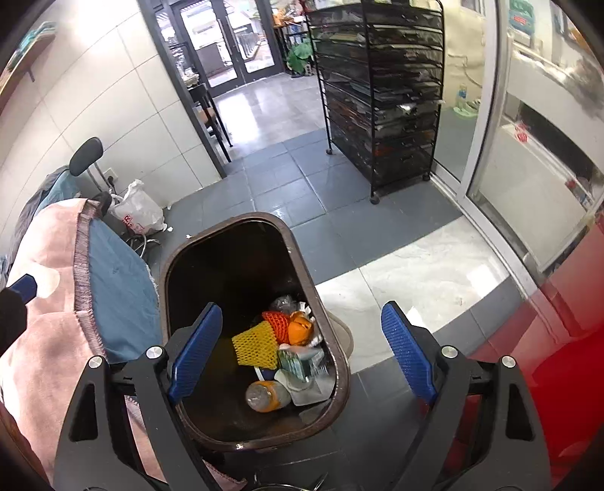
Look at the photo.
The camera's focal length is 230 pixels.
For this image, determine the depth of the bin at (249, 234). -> 35.6 cm.
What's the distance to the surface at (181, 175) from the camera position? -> 122.8 cm.
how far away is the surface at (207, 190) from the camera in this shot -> 133.5 cm.
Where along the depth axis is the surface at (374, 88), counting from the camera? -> 59.8 cm.
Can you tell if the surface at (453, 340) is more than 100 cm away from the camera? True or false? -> False.
